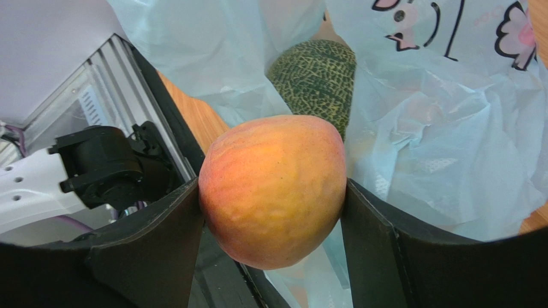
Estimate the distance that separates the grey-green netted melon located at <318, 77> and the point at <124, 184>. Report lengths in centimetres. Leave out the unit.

23.6

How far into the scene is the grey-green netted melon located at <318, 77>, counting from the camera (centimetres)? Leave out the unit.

25.0

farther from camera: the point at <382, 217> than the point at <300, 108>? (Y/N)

N

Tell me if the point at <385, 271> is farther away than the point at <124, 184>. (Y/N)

N

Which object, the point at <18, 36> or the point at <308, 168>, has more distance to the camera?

point at <18, 36>

